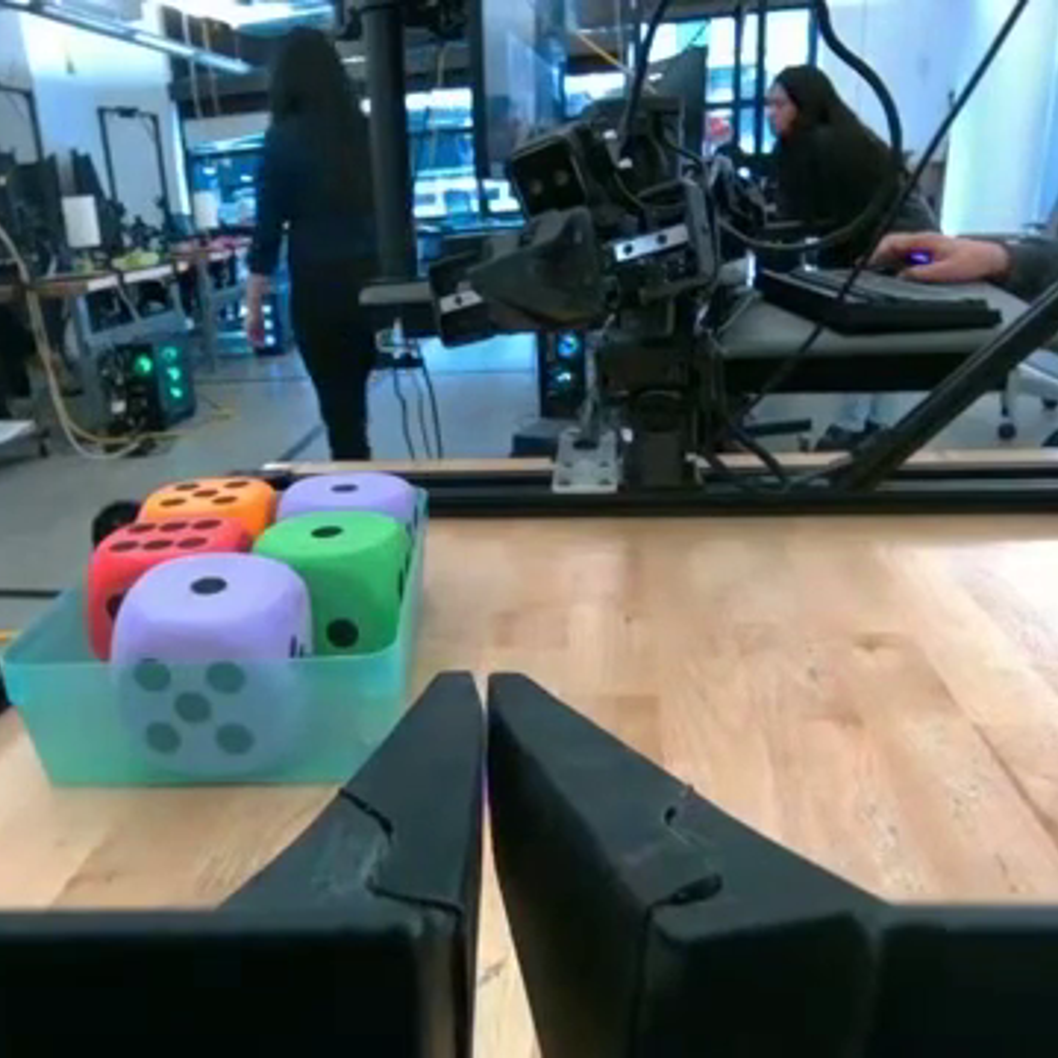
compared to the translucent green tray at x=339, y=706, the red die at x=151, y=542 is more to the left in this shot.
The answer for where the red die at x=151, y=542 is vertically in the image relative to the translucent green tray at x=339, y=706 is up.
The answer for where the translucent green tray at x=339, y=706 is vertically in the image relative to the green die at x=339, y=545 is down.
For horizontal centring in the image, the green die at x=339, y=545 has to move to the right.
Toward the red die at x=151, y=542, the purple die at x=216, y=612 needs a camera-frame move of 5 centimetres left, 3 centimetres up and 8 centimetres forward.
